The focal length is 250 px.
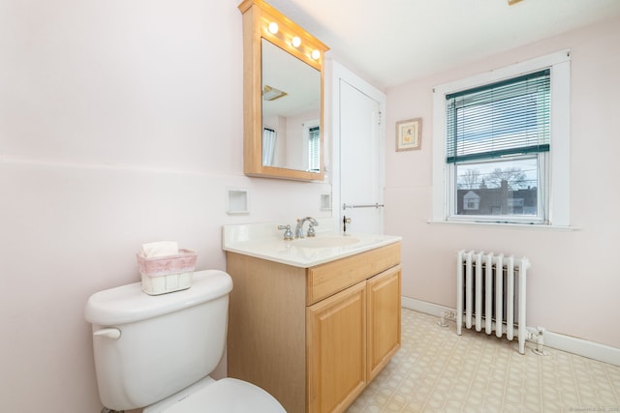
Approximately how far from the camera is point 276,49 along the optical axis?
4.81ft

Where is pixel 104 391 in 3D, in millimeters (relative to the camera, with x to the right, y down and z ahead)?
(-639, 575, 787)

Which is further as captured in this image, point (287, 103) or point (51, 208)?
point (287, 103)

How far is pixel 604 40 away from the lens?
1664 mm

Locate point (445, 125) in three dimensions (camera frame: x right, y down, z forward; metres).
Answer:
(1.24, -0.75, 2.32)

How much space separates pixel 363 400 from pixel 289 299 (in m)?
0.84

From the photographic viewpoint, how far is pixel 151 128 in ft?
3.59

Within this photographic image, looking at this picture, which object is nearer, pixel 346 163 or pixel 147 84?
pixel 147 84

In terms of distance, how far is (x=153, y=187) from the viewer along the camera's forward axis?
1088 millimetres

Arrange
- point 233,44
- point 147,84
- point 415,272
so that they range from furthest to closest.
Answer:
point 415,272 > point 233,44 > point 147,84

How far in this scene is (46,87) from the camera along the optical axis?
0.87 m

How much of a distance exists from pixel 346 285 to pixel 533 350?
1.70m

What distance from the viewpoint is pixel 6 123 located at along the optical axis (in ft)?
2.63

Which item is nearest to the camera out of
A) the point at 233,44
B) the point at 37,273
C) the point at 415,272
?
the point at 37,273

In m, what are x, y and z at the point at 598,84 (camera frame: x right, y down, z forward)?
(1.92, -0.81, 1.68)

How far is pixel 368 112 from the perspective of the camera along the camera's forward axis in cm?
243

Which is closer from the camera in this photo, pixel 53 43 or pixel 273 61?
pixel 53 43

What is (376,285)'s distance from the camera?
4.65 feet

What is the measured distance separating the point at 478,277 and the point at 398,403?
1157 mm

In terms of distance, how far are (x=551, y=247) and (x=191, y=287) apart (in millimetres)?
2384

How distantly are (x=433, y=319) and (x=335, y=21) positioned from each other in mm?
2532

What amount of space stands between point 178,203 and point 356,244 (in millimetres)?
932

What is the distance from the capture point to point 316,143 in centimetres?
176
